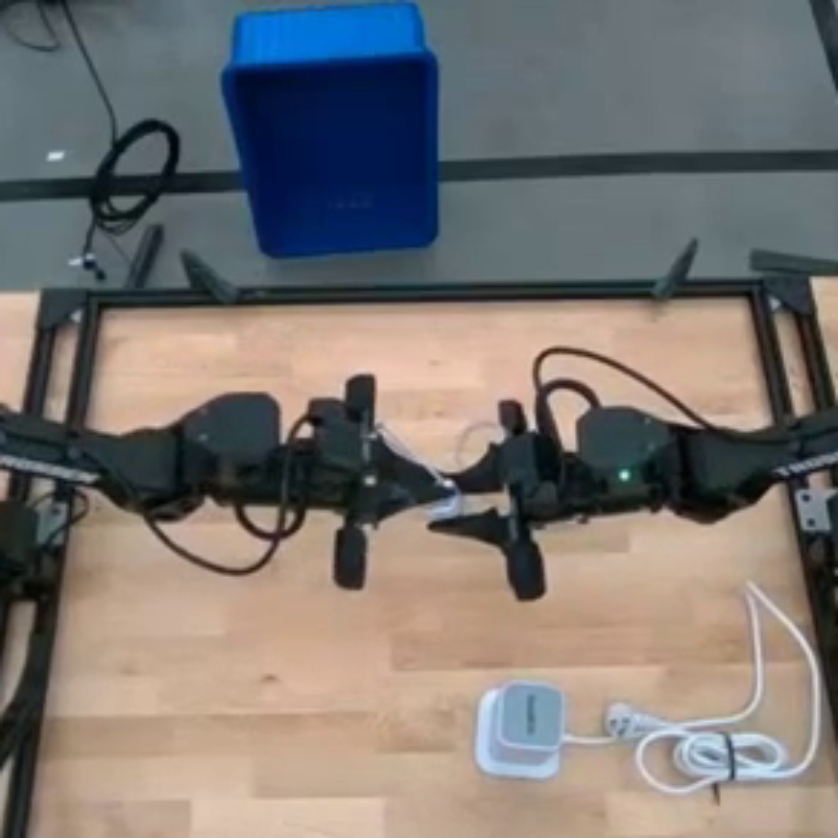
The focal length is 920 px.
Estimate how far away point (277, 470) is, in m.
0.791
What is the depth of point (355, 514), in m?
0.804
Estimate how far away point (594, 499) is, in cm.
81.6
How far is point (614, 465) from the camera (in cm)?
73.7
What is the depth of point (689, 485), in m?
0.795
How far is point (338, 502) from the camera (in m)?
0.802
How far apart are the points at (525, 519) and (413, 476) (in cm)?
11.1
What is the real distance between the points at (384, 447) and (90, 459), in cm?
24.5
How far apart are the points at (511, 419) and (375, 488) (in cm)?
15.0
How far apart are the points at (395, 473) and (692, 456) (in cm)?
26.1
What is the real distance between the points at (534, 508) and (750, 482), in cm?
18.4
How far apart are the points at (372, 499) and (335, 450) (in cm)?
7.3
